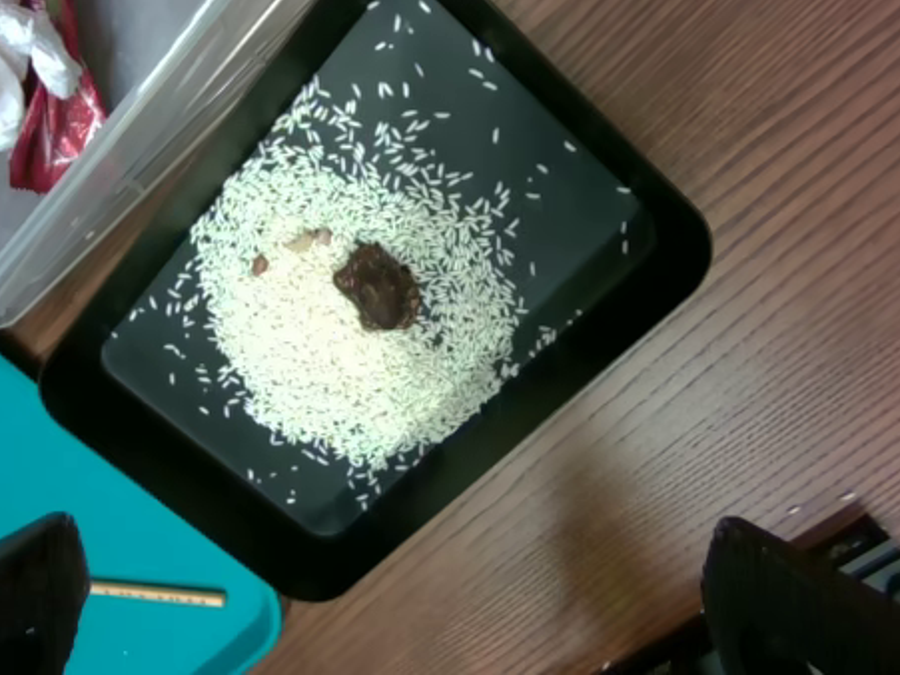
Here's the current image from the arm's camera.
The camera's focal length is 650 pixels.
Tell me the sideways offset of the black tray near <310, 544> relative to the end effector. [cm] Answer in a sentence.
The off-center distance of the black tray near <310, 544> from the gripper centerline is 4.7 cm left.
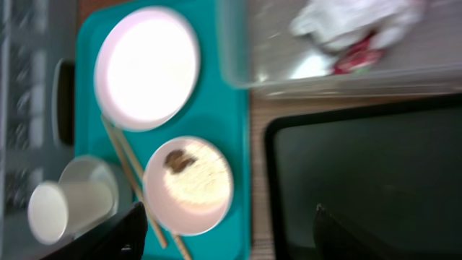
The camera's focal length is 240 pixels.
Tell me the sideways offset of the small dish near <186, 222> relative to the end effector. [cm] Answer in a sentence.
The off-center distance of the small dish near <186, 222> from the gripper centerline is 5.8 cm left.
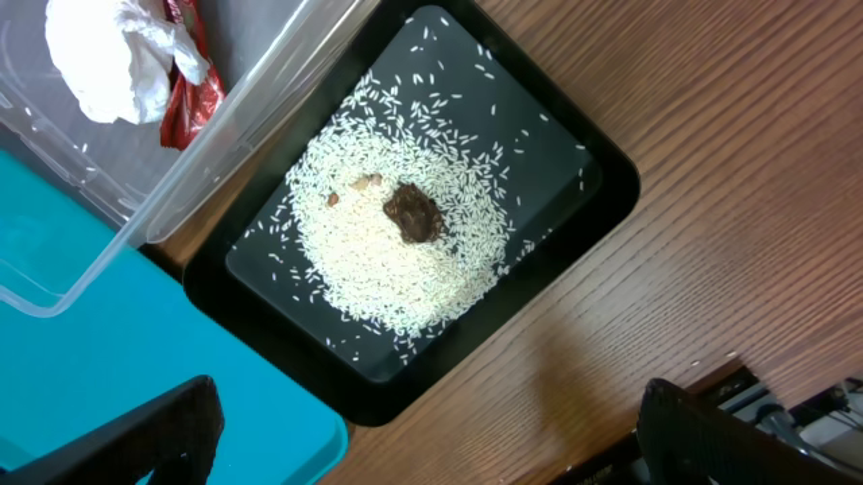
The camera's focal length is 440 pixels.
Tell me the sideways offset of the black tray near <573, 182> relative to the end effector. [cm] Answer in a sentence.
The off-center distance of the black tray near <573, 182> from the gripper centerline is 9.8 cm right.
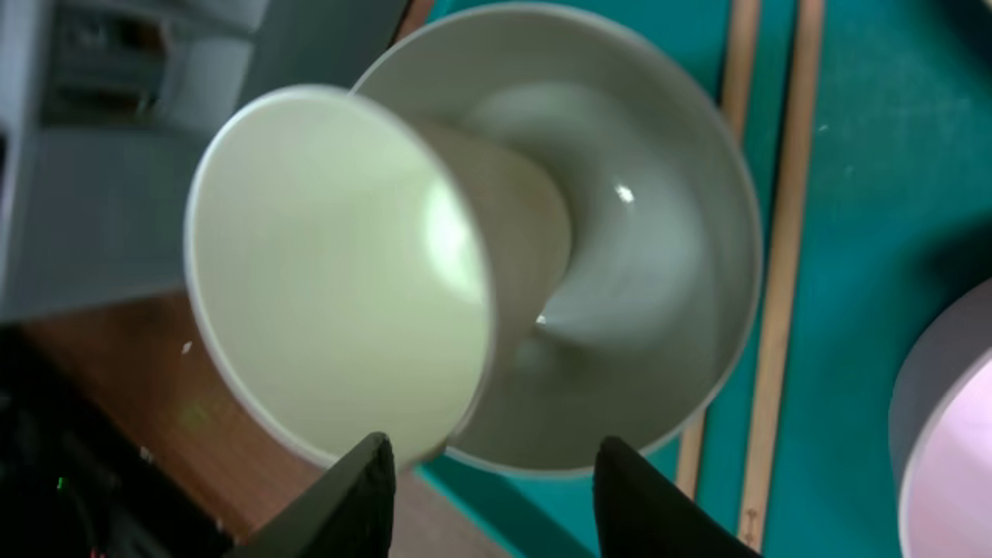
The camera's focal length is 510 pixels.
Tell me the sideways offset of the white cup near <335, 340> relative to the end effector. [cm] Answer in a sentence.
The off-center distance of the white cup near <335, 340> from the gripper centerline is 3.9 cm left.
